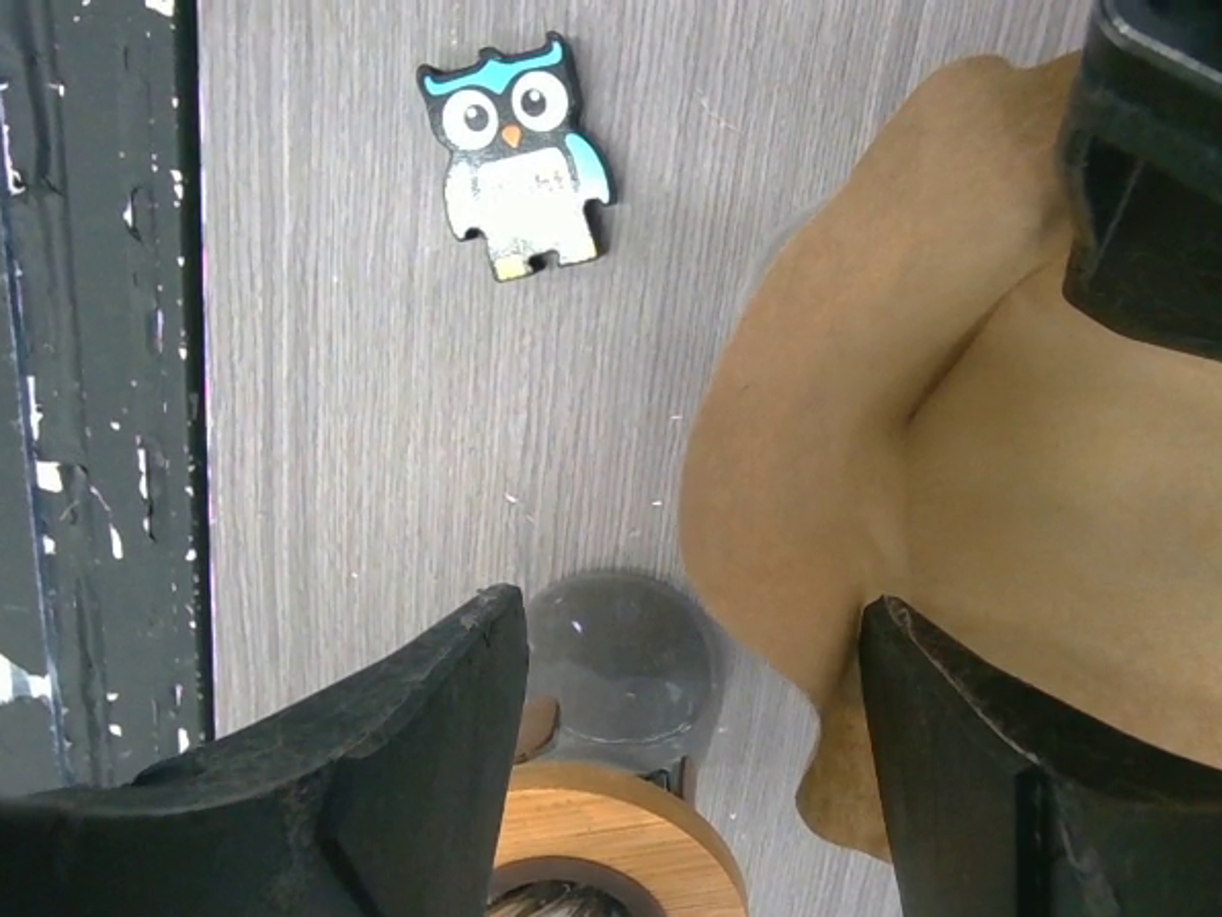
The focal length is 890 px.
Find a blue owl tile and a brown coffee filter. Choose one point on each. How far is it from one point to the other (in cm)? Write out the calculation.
Blue owl tile: pixel (530, 175), depth ≈ 28.6 cm
Brown coffee filter: pixel (1182, 606), depth ≈ 14.1 cm
Gap across the image ≈ 18.1 cm
Depth gap = 28.6 − 14.1 = 14.5 cm
Total distance = √(gap across the image² + depth gap²) = √(18.1² + 14.5²) = 23.2 cm
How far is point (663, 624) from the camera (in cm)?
35.7
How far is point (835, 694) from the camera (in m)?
0.14
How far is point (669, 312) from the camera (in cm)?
31.7
